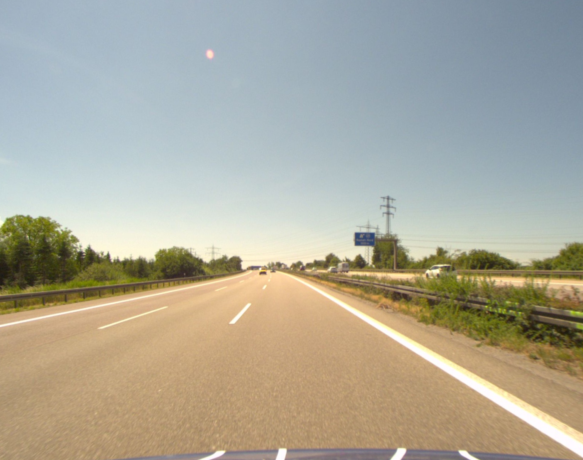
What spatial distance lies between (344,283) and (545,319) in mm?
21604

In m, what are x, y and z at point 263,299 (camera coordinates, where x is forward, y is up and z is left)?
(18.11, -3.72, 1.50)

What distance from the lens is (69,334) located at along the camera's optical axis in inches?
377

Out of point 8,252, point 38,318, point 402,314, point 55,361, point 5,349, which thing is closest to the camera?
point 55,361

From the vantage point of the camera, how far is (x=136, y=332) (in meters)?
9.46

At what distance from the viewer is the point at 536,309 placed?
22.4 feet

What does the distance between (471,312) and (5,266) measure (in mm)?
57850

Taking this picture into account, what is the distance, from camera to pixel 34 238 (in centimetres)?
5264

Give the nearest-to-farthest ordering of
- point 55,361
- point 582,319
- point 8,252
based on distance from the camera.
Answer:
point 582,319, point 55,361, point 8,252

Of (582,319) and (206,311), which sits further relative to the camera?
(206,311)

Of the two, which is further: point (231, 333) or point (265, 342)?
point (231, 333)

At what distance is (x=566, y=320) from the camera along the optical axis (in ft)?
19.3

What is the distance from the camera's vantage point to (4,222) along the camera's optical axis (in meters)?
52.8

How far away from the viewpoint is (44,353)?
7295 mm

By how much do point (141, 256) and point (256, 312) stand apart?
7086 cm

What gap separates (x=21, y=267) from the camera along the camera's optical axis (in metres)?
42.8

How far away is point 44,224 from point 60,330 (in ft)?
173

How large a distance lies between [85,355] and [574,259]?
3911cm

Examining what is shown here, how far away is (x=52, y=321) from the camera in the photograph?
12442 mm

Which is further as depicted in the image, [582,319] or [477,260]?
[477,260]

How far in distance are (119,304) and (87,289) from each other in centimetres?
501

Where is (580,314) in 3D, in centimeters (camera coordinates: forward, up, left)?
(577, -141, -473)

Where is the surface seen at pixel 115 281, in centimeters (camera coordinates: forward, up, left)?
(3038, -465, 1569)
